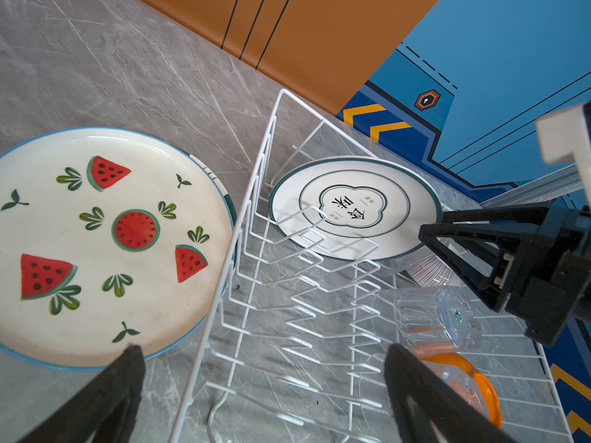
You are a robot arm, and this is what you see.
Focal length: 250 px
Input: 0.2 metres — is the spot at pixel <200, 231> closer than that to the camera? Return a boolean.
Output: false
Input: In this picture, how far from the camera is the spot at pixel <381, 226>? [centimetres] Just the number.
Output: 29.8
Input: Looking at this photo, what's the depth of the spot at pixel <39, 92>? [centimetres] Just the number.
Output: 23.5
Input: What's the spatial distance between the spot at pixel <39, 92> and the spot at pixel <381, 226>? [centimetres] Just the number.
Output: 40.2
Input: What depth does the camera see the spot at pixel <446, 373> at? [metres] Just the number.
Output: 0.264
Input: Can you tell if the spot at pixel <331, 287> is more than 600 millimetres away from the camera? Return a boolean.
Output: false
